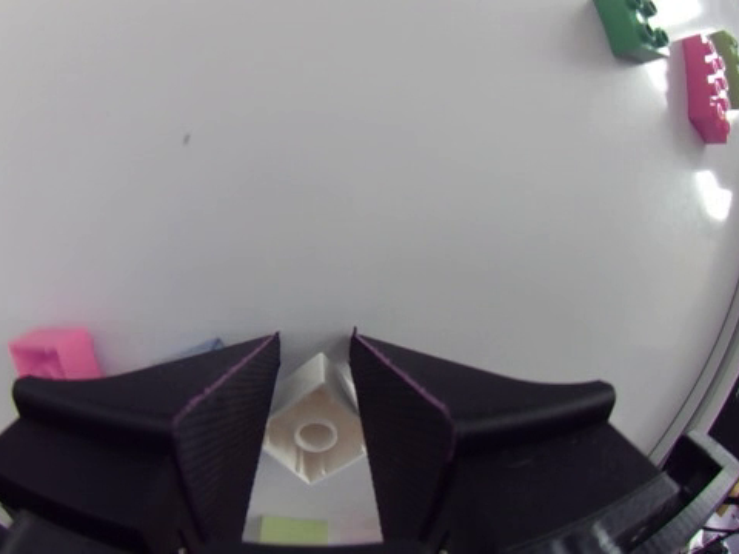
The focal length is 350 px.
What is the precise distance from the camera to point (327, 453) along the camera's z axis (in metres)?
0.119

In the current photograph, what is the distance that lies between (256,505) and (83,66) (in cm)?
19.5

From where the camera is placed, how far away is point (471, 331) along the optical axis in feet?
0.398

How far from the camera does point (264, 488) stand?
0.126m

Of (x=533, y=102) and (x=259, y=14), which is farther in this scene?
(x=533, y=102)

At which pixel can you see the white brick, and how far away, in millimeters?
(314, 434), 116 millimeters

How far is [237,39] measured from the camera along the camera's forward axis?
0.086m

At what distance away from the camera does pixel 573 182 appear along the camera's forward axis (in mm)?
115

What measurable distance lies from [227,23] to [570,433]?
0.451 ft

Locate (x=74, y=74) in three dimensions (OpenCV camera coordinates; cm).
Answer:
(-10.4, -7.3, 7.6)

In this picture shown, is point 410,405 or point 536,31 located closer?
point 410,405

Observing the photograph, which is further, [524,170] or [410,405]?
[524,170]

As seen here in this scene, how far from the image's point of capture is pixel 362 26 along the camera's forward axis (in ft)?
0.300

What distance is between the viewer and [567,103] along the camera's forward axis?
108mm

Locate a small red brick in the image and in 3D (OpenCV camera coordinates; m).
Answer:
(54, 353), at (-0.102, 0.029, 0.079)

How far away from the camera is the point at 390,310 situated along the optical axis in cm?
11.4

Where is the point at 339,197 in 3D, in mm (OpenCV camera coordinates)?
(-9, -24, 103)

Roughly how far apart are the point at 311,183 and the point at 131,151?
6.1cm

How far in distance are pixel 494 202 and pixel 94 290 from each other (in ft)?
0.473
